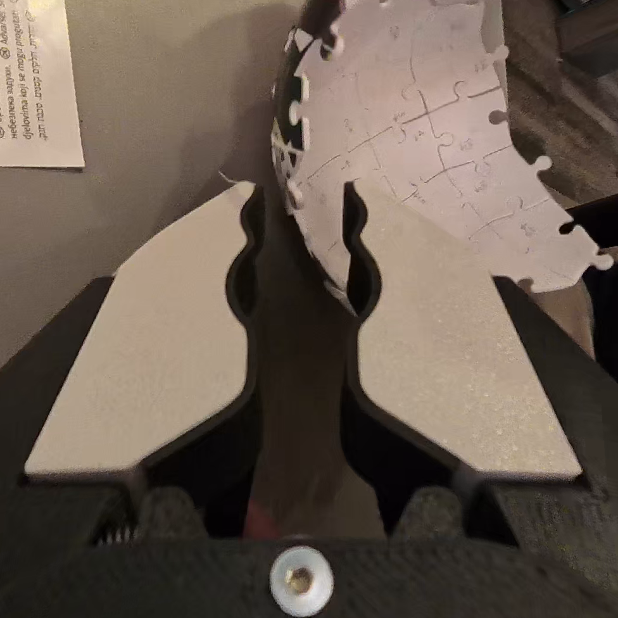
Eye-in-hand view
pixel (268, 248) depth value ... 7 inches
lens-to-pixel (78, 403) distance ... 3 inches
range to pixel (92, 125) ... 5 inches
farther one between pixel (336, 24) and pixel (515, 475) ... pixel (336, 24)
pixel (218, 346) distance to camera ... 3 inches
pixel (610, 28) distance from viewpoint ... 77 inches
